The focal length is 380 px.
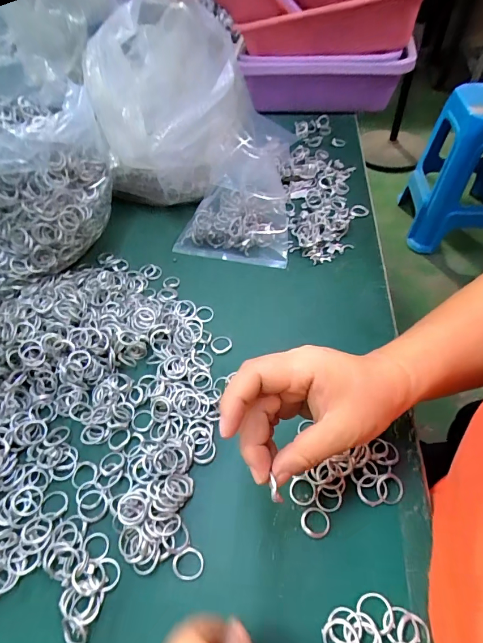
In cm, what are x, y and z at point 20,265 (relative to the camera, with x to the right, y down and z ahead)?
(-24.1, -6.0, 41.8)

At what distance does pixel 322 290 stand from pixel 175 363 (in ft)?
0.626

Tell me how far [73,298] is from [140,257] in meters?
0.111

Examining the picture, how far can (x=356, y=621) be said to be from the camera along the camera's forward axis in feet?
0.788

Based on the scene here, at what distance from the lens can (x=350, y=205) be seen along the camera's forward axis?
0.516m

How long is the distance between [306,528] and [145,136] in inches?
15.95

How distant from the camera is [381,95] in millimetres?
620

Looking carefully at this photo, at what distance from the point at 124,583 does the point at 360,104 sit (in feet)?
2.364

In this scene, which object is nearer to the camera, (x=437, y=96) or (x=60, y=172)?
(x=60, y=172)

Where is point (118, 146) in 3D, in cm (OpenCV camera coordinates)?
(-14.3, -20.3, 44.8)

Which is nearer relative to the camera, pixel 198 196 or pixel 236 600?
pixel 236 600

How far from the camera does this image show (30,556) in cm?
27.7

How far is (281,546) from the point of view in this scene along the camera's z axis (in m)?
0.273

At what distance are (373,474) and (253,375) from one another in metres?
0.154

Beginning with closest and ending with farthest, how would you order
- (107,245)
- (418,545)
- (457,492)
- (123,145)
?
1. (457,492)
2. (418,545)
3. (123,145)
4. (107,245)

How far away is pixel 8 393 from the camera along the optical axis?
1.138 ft

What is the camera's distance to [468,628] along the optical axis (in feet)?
0.605

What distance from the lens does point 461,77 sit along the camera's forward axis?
1.698 meters

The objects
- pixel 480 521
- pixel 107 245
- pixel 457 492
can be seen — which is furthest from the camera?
pixel 107 245

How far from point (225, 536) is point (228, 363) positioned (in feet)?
0.511

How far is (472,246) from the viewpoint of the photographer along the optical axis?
1.388 metres

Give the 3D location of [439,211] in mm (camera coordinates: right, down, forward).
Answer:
(660, -365, 1281)

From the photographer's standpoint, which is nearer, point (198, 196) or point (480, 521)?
point (480, 521)
